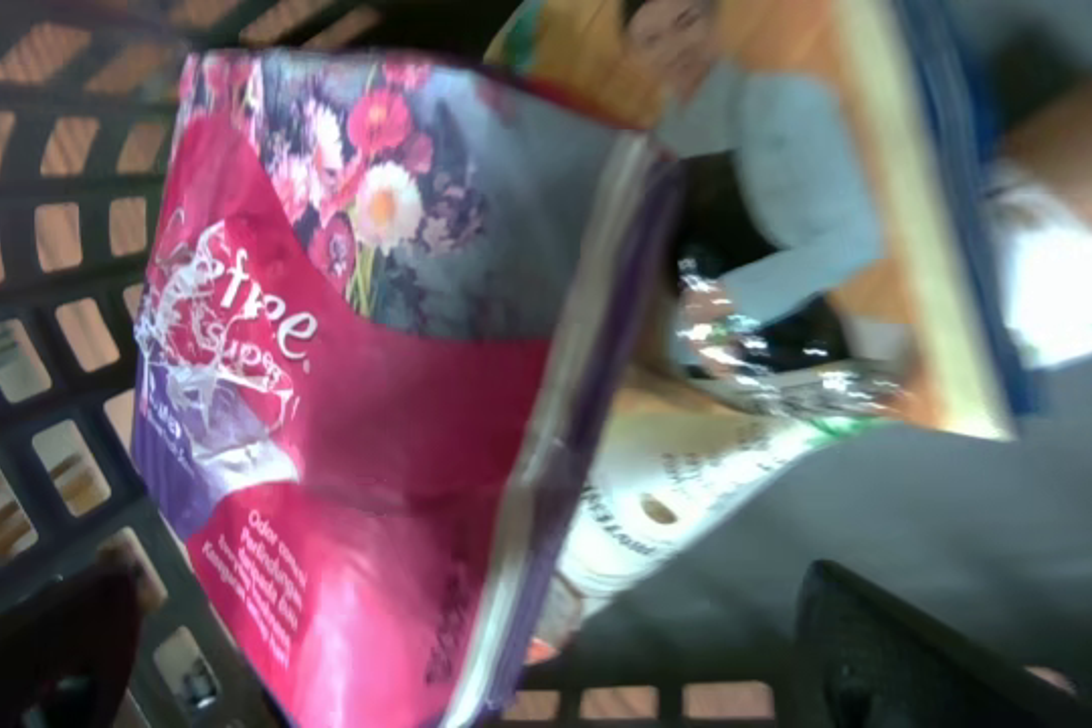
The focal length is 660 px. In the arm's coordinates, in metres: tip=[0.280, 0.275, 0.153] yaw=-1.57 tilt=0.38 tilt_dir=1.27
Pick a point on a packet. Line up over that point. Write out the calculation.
Packet: pixel (417, 221)
Going straight down, the gripper lands at: (474, 552)
Gap right in the image ≈ -0.011 m
Gap up in the image ≈ 0.052 m
Image right, in the arm's axes = (cos(yaw), sin(yaw)) = (cos(-1.57), sin(-1.57)) = (0.001, -1.000)
Image up, in the arm's axes = (-sin(yaw), cos(yaw)) = (1.000, 0.001)
Move = gap right * image right + gap up * image up = -0.011 * (0.001, -1.000) + 0.052 * (1.000, 0.001) = (0.052, 0.011) m
Target = tip + move = (0.280, 0.275) + (0.052, 0.011) = (0.332, 0.286) m
Distance to move = sqrt(0.052^2 + 0.011^2) = 0.053 m
Already lined up (within 0.02 m)? 0.053 >= 0.02, so no
